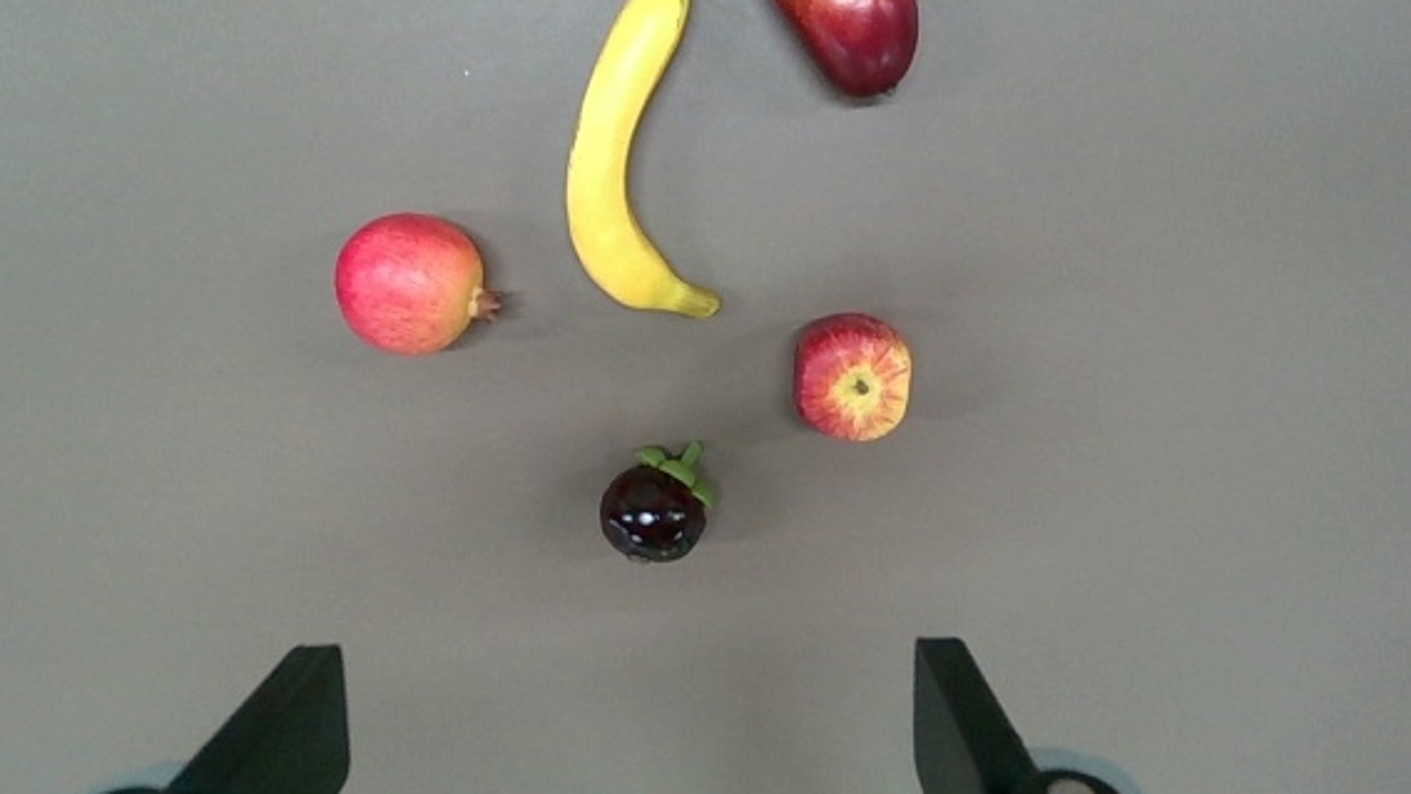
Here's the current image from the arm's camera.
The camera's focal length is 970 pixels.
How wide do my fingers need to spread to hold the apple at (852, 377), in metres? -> 0.062 metres
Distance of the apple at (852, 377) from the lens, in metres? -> 0.510 metres
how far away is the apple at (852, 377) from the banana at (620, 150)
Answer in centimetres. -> 17.2 centimetres
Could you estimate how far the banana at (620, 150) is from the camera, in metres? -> 0.515 metres
